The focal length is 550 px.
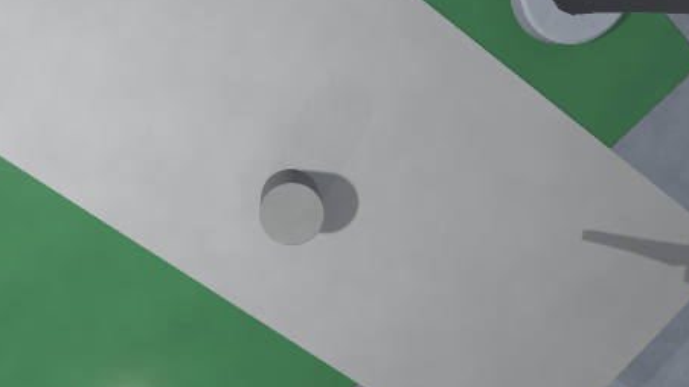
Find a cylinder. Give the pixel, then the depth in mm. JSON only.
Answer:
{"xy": [291, 207], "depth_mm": 433}

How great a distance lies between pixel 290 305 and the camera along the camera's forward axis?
511 mm

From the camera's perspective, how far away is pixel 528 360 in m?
0.554

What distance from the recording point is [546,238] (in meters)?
0.523

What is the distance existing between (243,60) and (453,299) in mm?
289

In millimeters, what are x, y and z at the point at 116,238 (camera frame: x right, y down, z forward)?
(-203, 40, 477)

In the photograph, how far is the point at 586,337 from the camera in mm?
555

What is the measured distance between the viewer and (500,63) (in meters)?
0.477

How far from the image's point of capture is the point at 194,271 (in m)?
0.491

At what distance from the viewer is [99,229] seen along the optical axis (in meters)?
0.473

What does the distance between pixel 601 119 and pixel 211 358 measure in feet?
1.351

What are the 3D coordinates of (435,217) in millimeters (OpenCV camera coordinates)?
(80, 21, 505)

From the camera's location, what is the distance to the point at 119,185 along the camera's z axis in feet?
1.521
